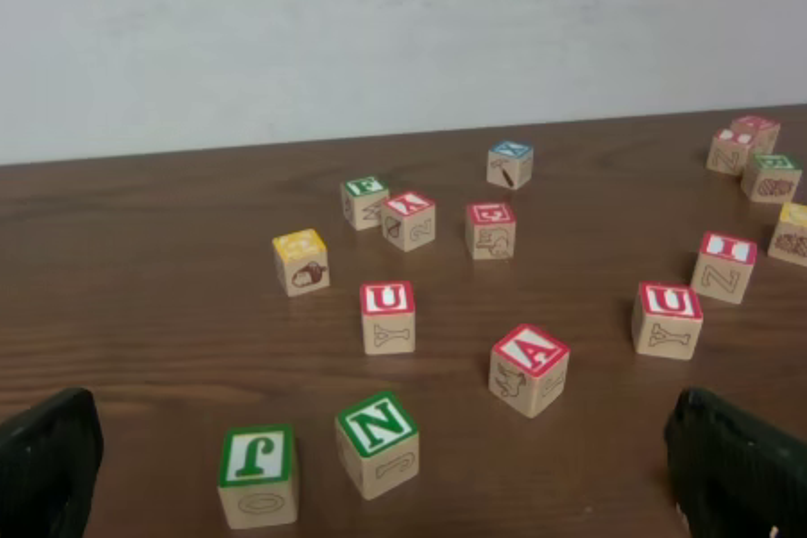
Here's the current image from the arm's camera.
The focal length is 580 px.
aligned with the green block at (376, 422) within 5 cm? No.
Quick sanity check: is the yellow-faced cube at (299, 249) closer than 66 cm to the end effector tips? Yes.
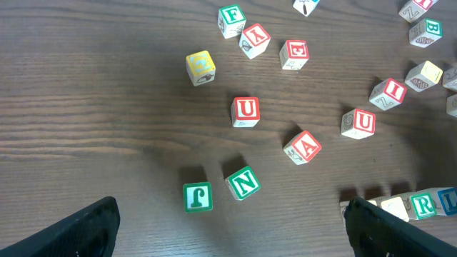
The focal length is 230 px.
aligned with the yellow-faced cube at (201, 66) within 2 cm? No.
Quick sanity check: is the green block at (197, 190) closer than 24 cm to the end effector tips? Yes.
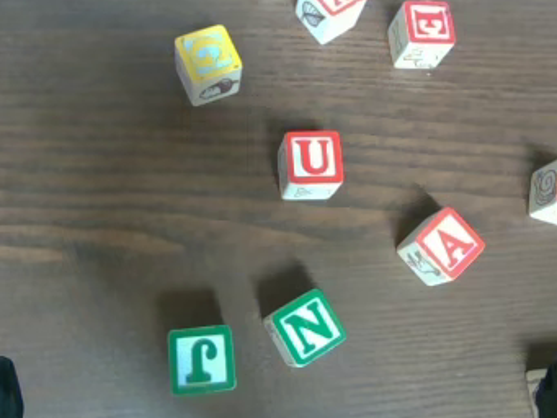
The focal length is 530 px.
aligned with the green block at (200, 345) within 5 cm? No.
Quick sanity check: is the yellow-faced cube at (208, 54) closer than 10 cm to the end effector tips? No.
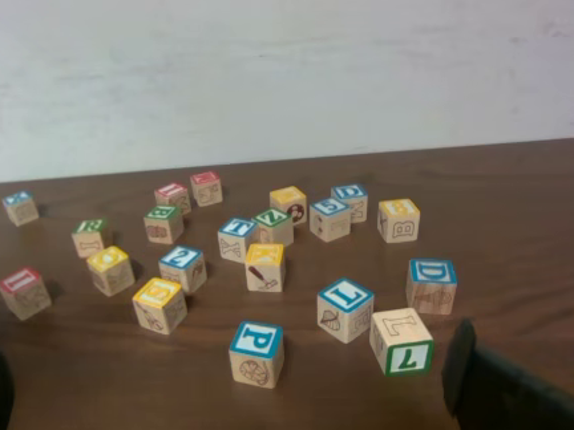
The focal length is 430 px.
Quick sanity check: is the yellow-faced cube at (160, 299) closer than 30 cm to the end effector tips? Yes.
